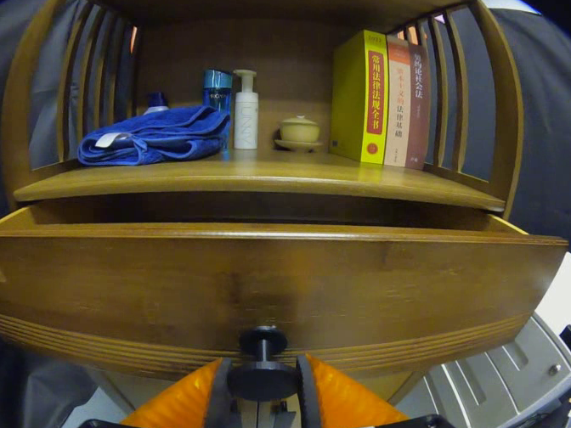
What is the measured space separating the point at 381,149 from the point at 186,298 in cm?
40.0

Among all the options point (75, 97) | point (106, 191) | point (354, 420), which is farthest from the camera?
point (75, 97)

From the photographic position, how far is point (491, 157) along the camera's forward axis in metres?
0.71

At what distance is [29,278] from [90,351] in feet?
0.24

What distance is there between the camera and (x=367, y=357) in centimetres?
15.3

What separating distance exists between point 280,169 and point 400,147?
26.3cm

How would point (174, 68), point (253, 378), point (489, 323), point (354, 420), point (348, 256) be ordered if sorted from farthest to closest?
1. point (174, 68)
2. point (489, 323)
3. point (348, 256)
4. point (253, 378)
5. point (354, 420)

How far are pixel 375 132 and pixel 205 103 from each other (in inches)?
13.10

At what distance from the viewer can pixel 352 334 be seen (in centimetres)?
15.1

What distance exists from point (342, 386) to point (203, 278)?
0.09 m

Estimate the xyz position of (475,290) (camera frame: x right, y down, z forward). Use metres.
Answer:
(0.133, 0.053, 0.153)

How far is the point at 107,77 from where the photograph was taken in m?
0.38

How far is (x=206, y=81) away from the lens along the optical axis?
484 millimetres

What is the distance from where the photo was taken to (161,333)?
5.47 inches

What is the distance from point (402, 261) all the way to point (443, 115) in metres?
0.38

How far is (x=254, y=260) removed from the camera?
5.17 inches

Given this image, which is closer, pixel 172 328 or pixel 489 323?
pixel 172 328

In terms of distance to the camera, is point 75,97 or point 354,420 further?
point 75,97

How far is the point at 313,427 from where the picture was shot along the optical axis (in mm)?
66

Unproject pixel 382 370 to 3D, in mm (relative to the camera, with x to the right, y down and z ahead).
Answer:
(70, 119, 153)

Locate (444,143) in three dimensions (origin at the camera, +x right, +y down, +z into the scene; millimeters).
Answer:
(264, -143, 396)

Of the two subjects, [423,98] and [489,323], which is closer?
[489,323]

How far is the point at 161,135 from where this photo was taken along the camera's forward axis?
1.011 feet
